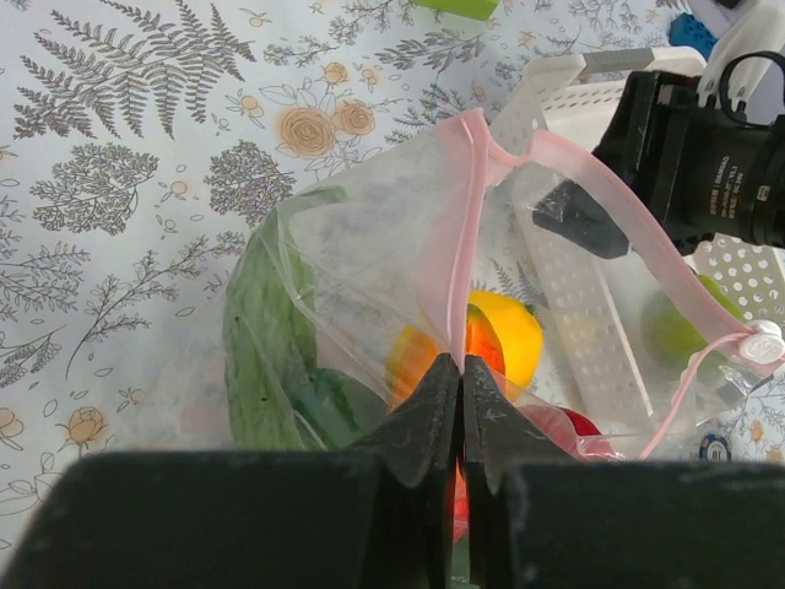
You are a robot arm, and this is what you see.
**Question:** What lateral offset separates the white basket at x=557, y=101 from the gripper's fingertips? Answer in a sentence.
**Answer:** The left/right gap between the gripper fingers and the white basket measures 80 mm right.

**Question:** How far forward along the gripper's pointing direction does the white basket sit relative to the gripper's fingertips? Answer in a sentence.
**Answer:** The forward offset of the white basket from the gripper's fingertips along the approach axis is 348 mm.

